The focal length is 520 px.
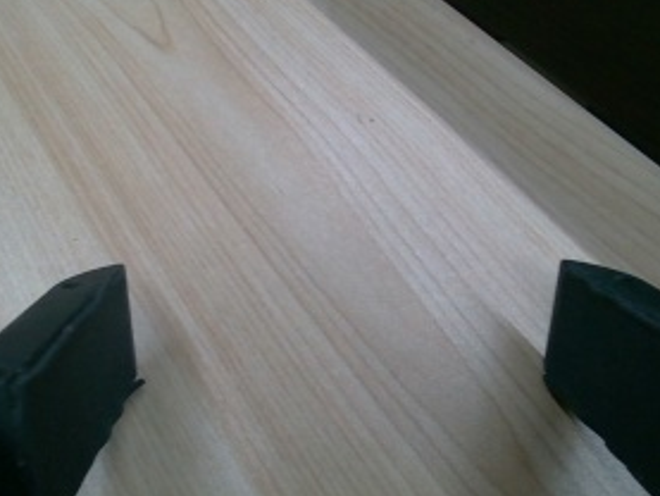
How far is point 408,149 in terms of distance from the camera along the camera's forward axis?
129mm

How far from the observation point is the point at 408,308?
0.108 metres

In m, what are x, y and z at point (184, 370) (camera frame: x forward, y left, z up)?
(0.099, 0.028, -0.024)

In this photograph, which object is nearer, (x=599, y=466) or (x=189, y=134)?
(x=599, y=466)

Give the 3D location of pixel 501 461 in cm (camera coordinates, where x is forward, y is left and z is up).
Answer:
(9.5, -3.1, -3.9)

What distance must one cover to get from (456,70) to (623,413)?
0.330 feet

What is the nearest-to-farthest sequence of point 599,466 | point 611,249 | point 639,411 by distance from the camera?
point 639,411 < point 599,466 < point 611,249

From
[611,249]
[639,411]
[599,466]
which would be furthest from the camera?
[611,249]

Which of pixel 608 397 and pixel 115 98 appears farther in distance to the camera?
pixel 115 98

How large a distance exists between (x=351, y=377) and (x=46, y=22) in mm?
133

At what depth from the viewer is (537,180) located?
0.415 ft

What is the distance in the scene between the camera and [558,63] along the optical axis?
14.3 centimetres

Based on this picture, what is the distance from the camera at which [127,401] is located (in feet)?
0.315

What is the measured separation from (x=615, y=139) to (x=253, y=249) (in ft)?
0.310

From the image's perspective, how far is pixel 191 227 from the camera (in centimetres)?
11.5

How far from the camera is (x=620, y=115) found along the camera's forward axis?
13.5 cm

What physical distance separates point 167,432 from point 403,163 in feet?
0.261

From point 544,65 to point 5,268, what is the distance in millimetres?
144

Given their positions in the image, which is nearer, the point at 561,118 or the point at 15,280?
the point at 15,280

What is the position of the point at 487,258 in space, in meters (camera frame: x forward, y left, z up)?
(0.115, -0.034, -0.002)

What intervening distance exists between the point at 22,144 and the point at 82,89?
2.2 cm

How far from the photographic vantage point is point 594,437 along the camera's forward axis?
98 mm

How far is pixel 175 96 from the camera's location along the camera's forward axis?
13.4 cm
